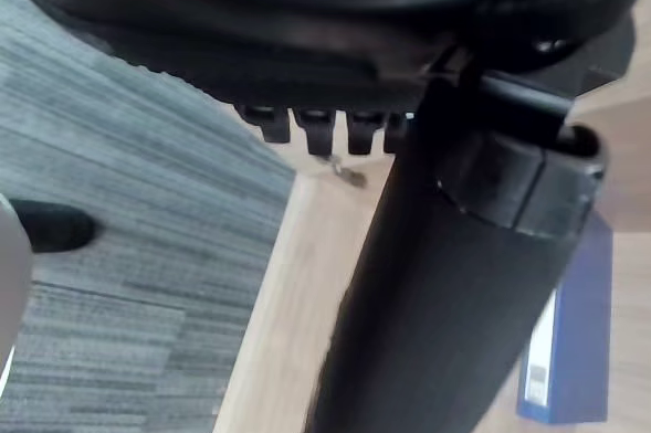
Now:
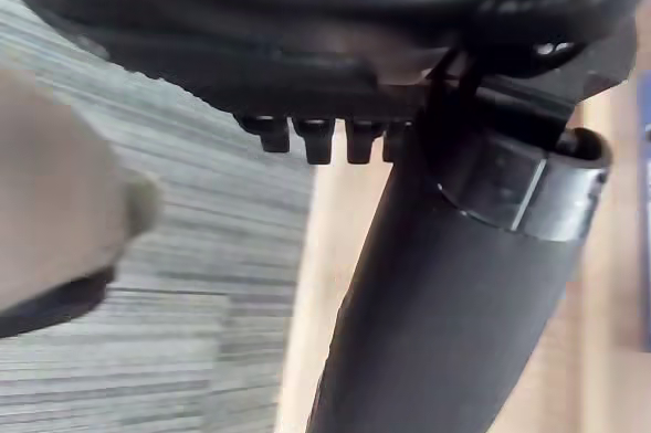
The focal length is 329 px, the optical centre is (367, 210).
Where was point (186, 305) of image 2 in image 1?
[146, 314]
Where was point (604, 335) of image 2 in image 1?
hidden
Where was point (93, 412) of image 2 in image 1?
[48, 397]
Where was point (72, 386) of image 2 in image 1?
[35, 371]
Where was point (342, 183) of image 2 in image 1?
[308, 220]
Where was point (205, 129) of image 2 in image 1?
[190, 161]
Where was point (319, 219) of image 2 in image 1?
[283, 250]
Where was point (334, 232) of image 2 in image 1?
[293, 264]
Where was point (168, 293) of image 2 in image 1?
[132, 301]
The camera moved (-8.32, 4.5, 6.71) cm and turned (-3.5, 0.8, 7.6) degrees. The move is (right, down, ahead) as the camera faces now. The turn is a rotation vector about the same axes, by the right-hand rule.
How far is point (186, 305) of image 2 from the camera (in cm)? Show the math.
Match in image 1: (146, 314)
Lens distortion: small
Corrected for the turn = (146, 314) rotated by (3.5, -0.8, -7.6) degrees = (158, 321)
Disparity in x = 158 - 186 = -28 px
Pixels from centre = 158 - 367 = -209 px
Depth = (focal length * move right - pixels from centre * move ahead) / disparity = (329 * (-8.32) - (-209) * 6.71) / (-28) = (-2737.28 - (-1402.39)) / (-28) = -1334.89 / (-28) = 47.7 cm
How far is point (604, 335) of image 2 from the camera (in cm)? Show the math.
Match in image 1: hidden, so can't triangulate
Depth ~ 29.0 cm
